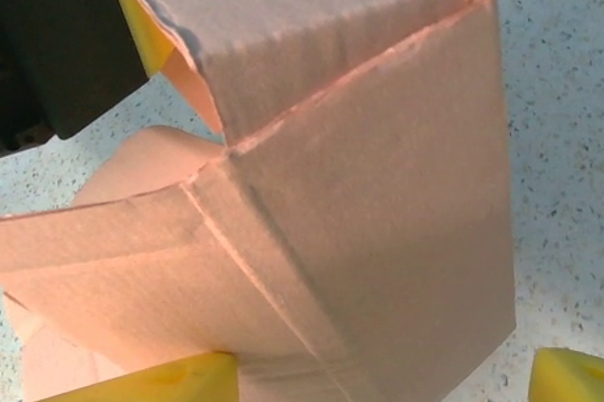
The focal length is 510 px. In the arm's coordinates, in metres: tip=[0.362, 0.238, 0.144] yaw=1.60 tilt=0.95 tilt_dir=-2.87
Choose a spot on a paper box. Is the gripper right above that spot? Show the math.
Paper box: pixel (328, 247)
Going straight down, the gripper lands at: (380, 373)
Offset right in the picture: about 0.003 m
Offset up in the picture: about 0.014 m
Picture right, in the arm's axes = (cos(yaw), sin(yaw)) = (cos(1.60), sin(1.60)) = (-0.029, 1.000)
Picture up, in the arm's axes = (-sin(yaw), cos(yaw)) = (-1.000, -0.029)
Move = offset right * picture right + offset up * picture up = 0.003 * (-0.029, 1.000) + 0.014 * (-1.000, -0.029) = (-0.014, 0.003) m
New position = tip + move = (0.362, 0.238) + (-0.014, 0.003) = (0.348, 0.241) m
Length of the move = sqrt((-0.014)^2 + 0.003^2) = 0.014 m
Lined up (within 0.02 m)? 0.014 < 0.02, so yes
